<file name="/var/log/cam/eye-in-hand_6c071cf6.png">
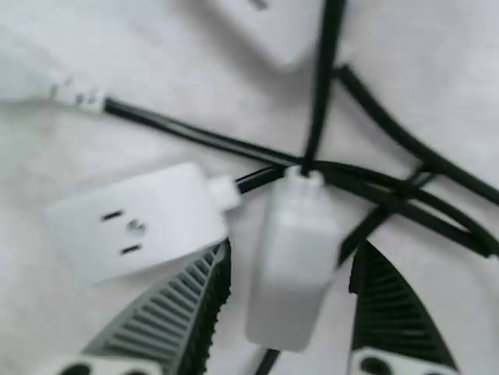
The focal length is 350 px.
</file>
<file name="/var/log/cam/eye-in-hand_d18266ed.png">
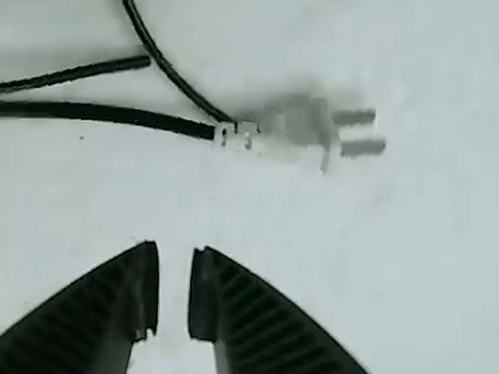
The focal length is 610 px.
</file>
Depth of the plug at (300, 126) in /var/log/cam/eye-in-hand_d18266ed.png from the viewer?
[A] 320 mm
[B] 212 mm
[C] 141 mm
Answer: B
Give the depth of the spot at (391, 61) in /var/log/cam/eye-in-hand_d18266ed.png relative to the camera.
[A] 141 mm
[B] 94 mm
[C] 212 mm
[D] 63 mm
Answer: C
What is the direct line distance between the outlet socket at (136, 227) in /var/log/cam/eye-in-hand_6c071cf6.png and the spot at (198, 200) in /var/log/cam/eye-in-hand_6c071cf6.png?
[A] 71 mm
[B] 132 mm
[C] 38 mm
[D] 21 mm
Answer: D
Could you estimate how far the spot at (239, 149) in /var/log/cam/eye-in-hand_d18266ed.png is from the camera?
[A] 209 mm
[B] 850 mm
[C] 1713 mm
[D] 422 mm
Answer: A
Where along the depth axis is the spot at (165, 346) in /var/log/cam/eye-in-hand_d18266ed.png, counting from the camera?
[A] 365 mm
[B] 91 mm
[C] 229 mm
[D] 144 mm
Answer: C
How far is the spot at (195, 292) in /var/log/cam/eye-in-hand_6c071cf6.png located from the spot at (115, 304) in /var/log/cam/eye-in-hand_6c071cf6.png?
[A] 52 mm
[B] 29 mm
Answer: A
